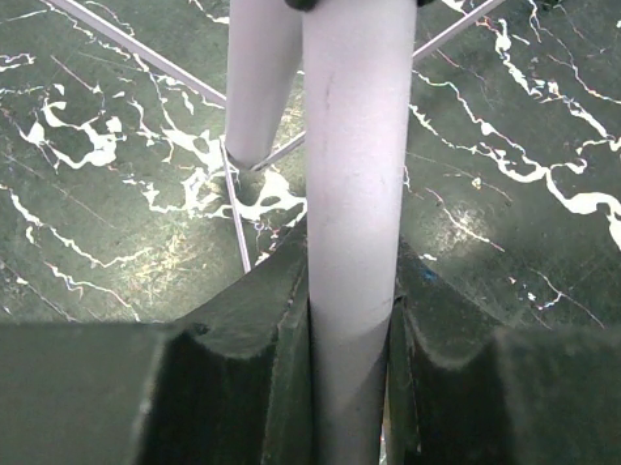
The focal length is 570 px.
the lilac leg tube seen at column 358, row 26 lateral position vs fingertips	Right by 0.1 inches.
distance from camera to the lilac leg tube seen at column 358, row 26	2.3 inches.
